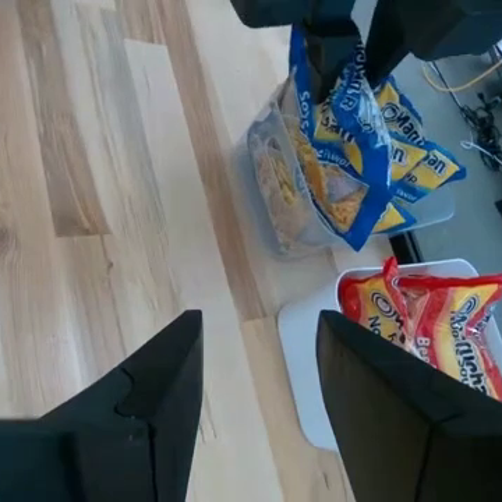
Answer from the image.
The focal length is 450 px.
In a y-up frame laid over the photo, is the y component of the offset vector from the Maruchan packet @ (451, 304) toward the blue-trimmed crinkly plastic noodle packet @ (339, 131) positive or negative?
Positive
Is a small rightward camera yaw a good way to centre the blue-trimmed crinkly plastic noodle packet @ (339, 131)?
Yes
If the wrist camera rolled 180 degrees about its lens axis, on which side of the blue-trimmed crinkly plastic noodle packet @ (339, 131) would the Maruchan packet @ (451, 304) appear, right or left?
Left
